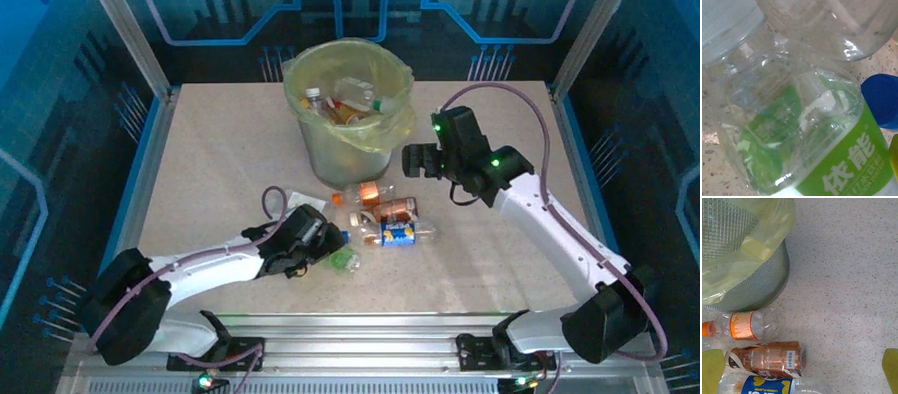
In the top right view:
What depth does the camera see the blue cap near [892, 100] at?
109 mm
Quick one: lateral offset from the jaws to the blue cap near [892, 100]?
right: 56 mm
